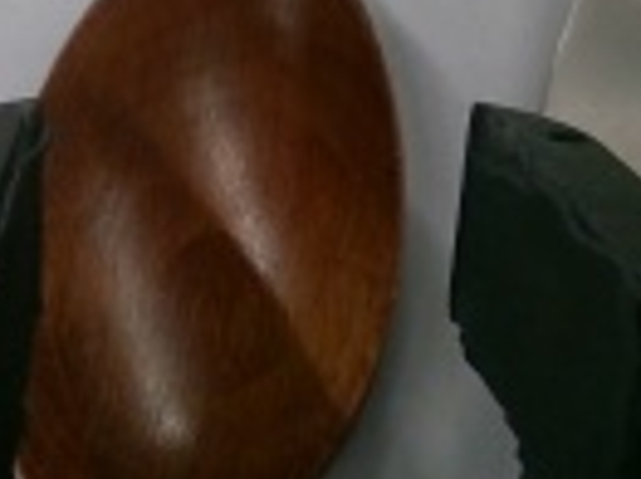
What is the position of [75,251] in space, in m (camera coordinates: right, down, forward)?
(-0.021, 0.001, 0.090)

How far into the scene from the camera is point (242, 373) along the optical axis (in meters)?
0.09

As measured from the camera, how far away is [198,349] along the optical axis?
90 mm

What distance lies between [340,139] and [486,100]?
36mm

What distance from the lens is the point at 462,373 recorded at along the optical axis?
11.6cm

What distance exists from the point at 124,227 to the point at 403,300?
3.8cm

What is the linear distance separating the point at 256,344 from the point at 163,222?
1.3 cm

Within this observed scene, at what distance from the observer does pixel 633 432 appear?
0.231 feet

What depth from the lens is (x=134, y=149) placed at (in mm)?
90

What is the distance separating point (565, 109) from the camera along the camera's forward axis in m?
0.12

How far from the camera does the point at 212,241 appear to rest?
9.0 centimetres

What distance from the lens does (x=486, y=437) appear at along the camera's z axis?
0.12 meters

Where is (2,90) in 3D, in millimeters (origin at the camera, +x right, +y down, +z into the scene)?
(-38, -17, 121)

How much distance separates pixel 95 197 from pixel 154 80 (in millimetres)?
12

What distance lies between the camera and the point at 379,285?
0.09m

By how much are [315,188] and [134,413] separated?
0.95 inches

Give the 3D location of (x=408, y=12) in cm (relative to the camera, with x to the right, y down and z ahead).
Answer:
(1.0, -2.7, 12.5)
